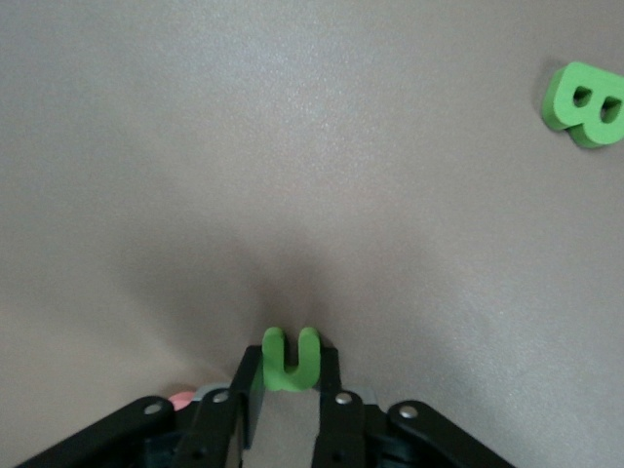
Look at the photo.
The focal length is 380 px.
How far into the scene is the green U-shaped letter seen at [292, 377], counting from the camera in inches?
5.8
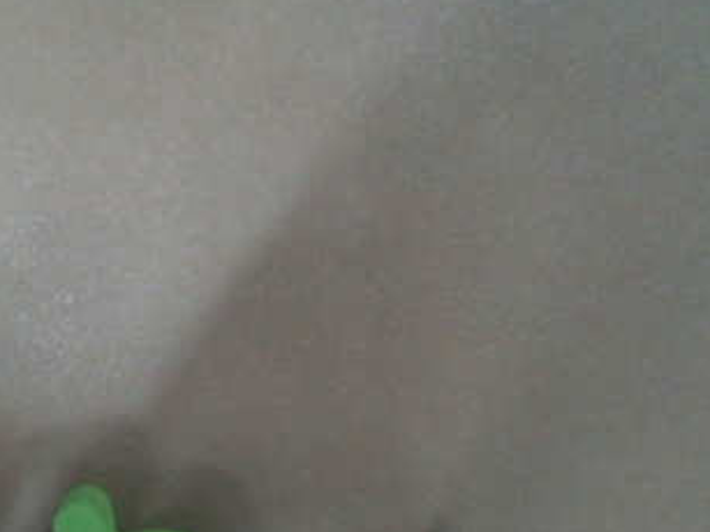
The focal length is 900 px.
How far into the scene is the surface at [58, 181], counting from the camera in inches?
5.3
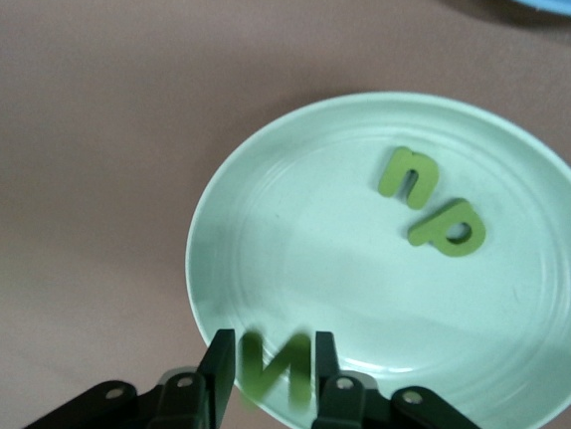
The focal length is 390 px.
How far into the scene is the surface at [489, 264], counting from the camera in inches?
7.3
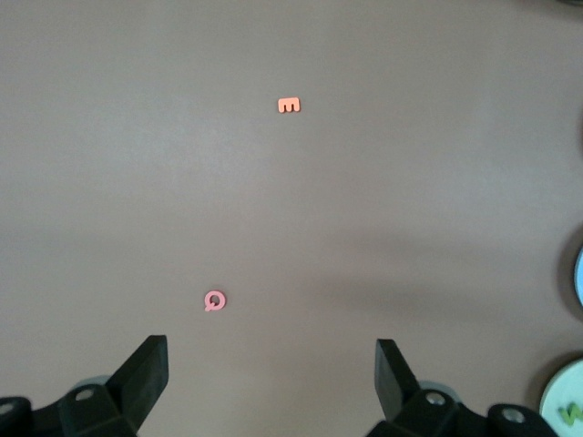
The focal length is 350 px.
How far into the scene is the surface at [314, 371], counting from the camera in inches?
23.0
